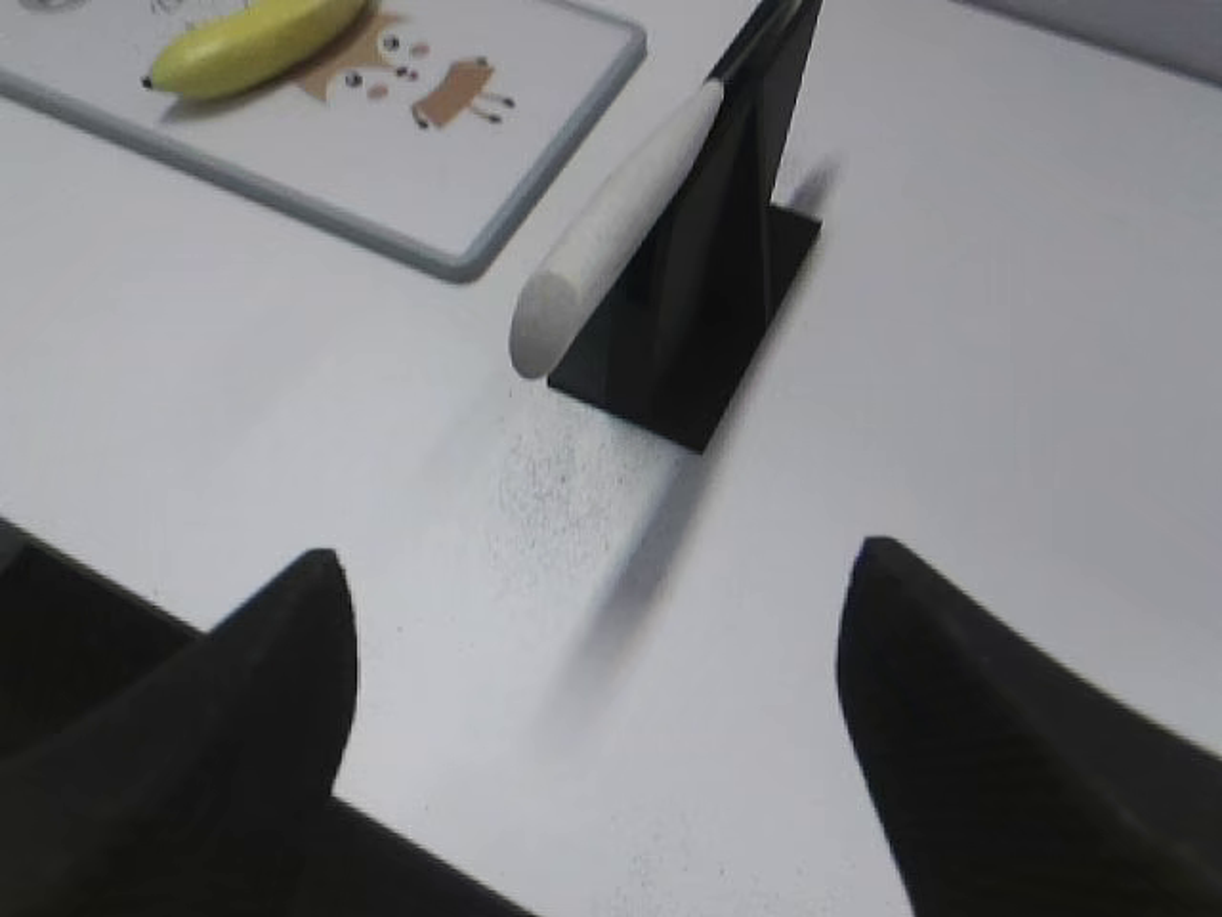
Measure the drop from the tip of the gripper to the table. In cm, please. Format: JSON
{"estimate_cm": 22.7}

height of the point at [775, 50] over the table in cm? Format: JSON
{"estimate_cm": 12.5}

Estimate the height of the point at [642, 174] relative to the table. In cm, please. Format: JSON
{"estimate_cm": 14.4}

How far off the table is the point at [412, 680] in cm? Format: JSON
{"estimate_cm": 0.0}

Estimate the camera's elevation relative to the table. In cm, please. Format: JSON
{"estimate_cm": 34.2}

